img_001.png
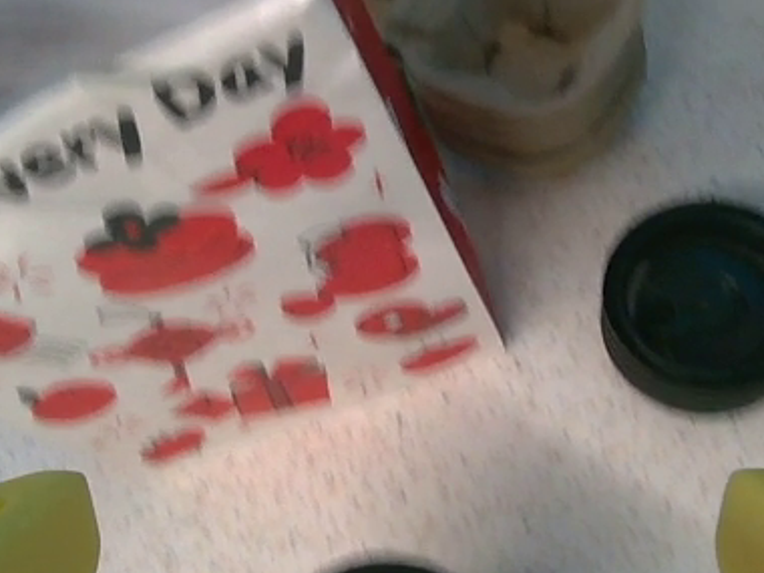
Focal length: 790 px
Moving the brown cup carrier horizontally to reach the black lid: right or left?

Right.

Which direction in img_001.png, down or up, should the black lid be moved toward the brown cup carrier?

Up.

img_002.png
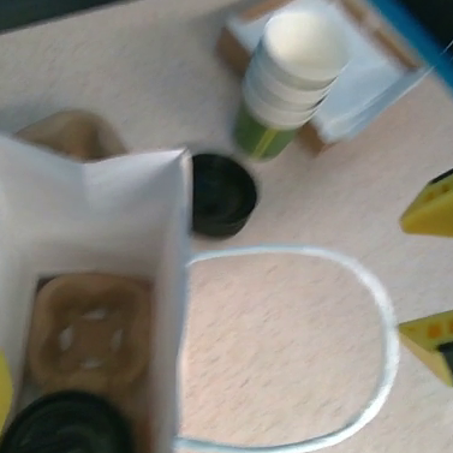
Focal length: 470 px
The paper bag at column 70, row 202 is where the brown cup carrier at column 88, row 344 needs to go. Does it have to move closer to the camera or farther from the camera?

Closer.

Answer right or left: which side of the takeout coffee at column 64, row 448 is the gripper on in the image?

Right.

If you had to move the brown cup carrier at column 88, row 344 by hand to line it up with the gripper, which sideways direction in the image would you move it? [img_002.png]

Right.

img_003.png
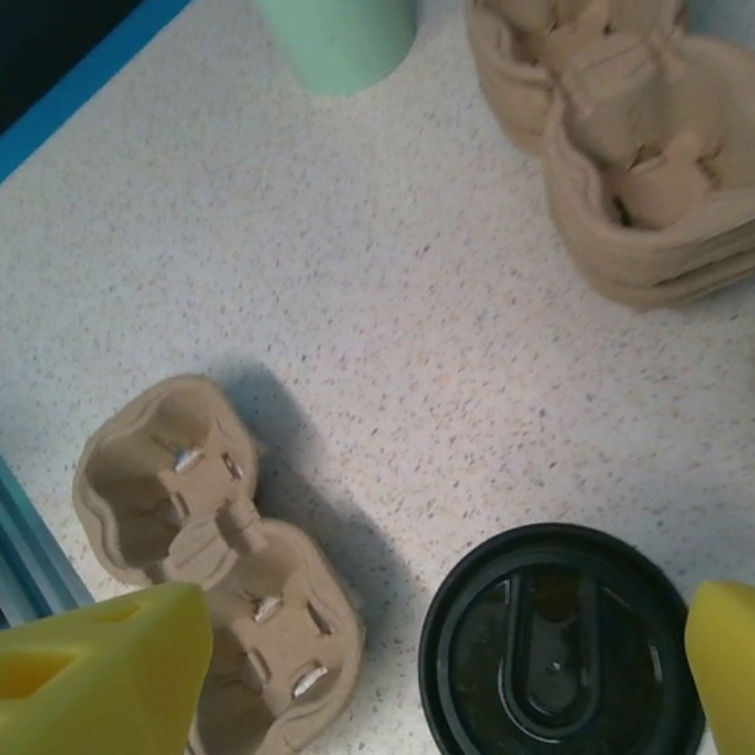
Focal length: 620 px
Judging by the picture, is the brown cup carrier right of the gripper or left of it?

Left.

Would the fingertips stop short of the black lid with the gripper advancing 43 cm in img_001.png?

No.

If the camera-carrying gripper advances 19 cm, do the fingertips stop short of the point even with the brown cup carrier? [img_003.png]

Yes.

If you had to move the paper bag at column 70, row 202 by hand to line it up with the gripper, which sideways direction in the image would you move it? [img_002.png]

Right.

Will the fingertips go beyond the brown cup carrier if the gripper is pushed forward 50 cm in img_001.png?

Yes.

